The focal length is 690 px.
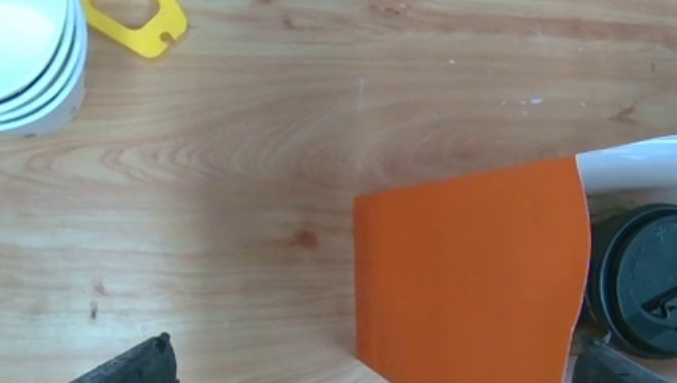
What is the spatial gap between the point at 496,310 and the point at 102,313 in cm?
27.9

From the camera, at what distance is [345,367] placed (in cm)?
45.8

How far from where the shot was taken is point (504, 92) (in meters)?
0.50

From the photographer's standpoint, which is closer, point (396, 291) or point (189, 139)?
point (396, 291)

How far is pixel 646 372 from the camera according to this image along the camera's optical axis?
0.11 metres

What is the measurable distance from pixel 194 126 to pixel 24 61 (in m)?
0.11

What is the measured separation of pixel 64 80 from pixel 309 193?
187mm

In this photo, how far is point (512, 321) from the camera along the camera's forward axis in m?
0.23

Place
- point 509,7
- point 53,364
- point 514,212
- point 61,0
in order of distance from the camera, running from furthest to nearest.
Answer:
point 509,7 → point 53,364 → point 61,0 → point 514,212

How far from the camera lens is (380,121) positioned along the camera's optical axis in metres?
0.48

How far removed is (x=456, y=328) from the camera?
0.891 feet

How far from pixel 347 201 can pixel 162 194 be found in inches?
4.68

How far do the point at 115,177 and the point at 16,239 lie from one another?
0.223ft

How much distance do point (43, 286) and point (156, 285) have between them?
0.07 meters

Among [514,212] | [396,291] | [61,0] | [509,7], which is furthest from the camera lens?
[509,7]

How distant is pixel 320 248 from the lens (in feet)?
1.51

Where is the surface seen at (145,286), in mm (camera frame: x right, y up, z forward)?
(-120, -60, 434)

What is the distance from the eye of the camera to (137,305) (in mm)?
432

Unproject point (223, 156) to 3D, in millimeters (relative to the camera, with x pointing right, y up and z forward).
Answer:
(-73, 21, 451)

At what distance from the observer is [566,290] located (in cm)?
20.5

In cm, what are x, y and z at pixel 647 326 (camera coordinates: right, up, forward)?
(17.0, -7.4, 36.2)

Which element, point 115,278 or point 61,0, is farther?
point 115,278
